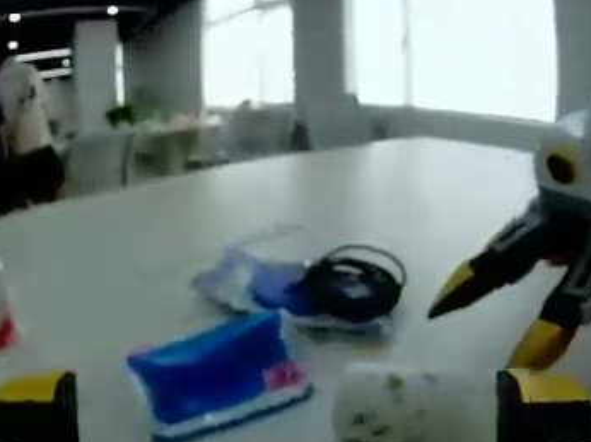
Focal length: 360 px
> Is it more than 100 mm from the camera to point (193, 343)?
yes
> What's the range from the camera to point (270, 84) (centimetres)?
363.5 cm
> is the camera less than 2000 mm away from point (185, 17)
no
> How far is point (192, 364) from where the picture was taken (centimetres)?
24.8 cm
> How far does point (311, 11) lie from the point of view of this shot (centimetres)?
294.5 cm
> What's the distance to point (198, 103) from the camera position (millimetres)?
4670 mm
